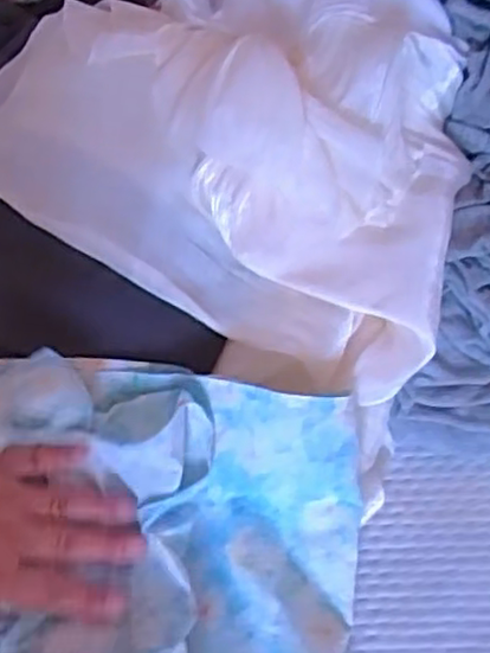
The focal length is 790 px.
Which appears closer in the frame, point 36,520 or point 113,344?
point 36,520

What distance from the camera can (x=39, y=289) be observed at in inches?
22.67

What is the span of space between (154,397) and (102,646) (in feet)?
0.480

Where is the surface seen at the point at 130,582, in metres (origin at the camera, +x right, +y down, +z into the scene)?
(-0.072, 0.157, 0.536)

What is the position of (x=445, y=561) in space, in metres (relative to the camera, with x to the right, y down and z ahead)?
(0.134, 0.152, 0.560)

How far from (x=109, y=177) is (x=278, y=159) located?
0.416 feet

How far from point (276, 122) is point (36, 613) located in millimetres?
343

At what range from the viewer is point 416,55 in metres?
0.567

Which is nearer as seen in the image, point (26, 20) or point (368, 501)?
point (368, 501)

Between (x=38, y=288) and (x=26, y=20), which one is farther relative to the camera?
(x=26, y=20)

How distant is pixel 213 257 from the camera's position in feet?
1.837

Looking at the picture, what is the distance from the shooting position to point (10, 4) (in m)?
0.680

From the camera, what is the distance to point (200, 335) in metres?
0.565

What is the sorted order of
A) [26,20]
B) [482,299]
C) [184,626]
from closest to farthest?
[184,626]
[482,299]
[26,20]

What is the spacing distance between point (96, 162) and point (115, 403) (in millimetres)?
172

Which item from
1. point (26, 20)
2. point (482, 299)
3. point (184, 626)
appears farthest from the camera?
point (26, 20)

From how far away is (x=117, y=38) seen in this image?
566 millimetres

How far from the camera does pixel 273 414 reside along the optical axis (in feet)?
1.698

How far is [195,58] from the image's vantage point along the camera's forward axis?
1.788 feet

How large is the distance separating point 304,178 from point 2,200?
235mm

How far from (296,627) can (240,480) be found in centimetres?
9.3

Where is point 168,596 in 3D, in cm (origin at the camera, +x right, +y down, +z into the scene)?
(-4.7, 16.2, 52.6)

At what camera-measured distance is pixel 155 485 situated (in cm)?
53.5
